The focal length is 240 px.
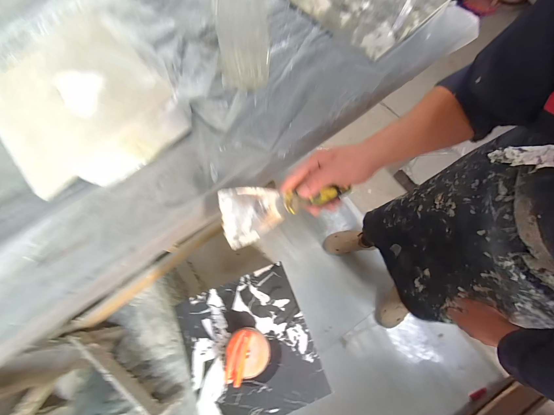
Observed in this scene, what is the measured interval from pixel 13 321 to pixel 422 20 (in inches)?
31.87

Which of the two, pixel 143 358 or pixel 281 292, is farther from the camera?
pixel 143 358

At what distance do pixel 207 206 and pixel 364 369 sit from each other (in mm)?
1162

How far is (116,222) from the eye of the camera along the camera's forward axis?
357 millimetres

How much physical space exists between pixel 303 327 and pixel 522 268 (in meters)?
0.495

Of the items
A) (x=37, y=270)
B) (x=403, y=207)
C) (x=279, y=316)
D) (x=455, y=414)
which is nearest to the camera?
(x=37, y=270)

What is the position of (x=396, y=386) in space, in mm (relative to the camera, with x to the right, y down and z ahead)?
(533, 800, 1082)

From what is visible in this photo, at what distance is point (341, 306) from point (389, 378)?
0.358 m

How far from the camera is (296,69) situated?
435mm

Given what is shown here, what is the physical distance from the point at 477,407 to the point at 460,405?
0.224 ft

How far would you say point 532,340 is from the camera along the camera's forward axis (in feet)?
1.371

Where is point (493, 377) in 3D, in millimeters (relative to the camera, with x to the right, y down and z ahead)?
(904, 707, 1010)

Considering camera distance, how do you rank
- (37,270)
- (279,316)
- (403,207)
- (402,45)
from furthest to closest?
(403,207) > (279,316) > (402,45) > (37,270)

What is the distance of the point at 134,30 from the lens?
1.305 ft

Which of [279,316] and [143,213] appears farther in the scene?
[279,316]

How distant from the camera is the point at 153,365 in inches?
42.44

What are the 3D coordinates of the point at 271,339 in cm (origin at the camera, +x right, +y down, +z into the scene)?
(-1.5, 35.5, 65.4)

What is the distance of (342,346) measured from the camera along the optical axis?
3.657ft

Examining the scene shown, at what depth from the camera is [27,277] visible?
0.337m

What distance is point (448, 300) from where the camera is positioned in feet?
2.268

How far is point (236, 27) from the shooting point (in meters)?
0.325

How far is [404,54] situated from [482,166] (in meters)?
0.284

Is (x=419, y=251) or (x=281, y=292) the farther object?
(x=419, y=251)
